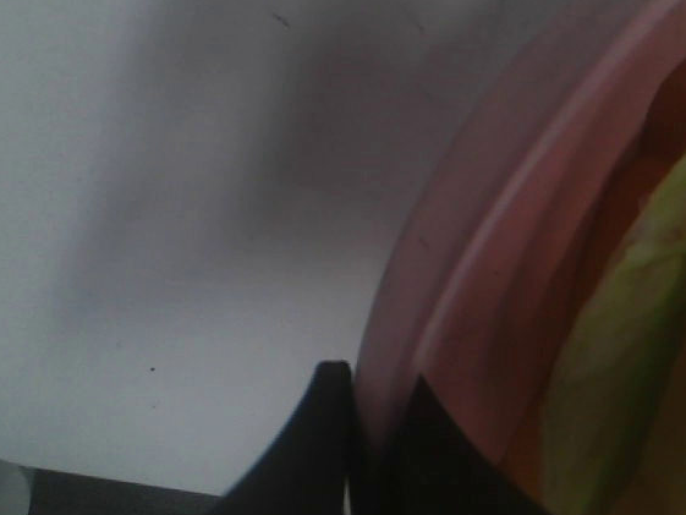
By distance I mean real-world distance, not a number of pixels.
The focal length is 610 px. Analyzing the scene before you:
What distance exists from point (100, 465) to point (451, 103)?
170 mm

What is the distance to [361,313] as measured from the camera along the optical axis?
223mm

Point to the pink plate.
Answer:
(508,246)

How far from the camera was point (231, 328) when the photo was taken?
0.682 ft

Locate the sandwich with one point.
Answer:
[630,344]

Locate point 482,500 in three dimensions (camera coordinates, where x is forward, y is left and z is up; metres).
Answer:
(0.071, -0.016, -0.028)

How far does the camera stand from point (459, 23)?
196 millimetres

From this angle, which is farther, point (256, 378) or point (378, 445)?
point (256, 378)

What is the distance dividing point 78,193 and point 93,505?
4.36 inches

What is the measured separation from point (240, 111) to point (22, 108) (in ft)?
0.19

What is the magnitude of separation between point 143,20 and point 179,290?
3.17 inches

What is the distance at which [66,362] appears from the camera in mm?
194

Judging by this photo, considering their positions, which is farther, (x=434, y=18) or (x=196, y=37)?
(x=434, y=18)

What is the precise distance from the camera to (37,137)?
16.8 cm

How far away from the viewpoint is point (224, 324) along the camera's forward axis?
20.7cm

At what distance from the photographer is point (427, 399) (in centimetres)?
9.8

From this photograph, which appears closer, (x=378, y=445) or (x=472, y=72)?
(x=378, y=445)

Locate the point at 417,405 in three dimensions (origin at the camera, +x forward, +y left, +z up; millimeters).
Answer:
(96, -12, -23)

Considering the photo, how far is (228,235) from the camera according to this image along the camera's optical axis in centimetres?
19.6
